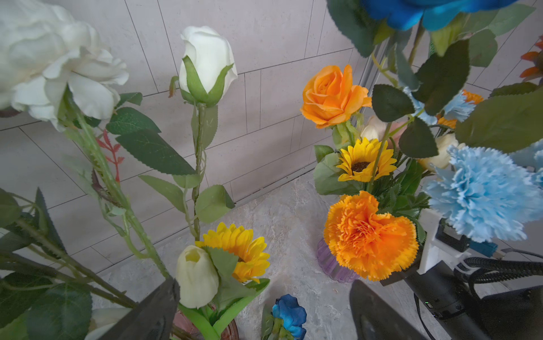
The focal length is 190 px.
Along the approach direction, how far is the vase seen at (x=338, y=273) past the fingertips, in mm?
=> ~215 mm
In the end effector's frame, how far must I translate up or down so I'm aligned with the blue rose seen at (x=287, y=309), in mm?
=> down: 270 mm
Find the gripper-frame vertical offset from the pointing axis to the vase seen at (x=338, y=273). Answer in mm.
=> down: 271 mm
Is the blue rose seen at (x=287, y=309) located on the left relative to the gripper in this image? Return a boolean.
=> false
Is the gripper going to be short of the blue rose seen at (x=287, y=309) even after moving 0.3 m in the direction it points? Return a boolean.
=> false
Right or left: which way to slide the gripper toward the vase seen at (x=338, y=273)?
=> right
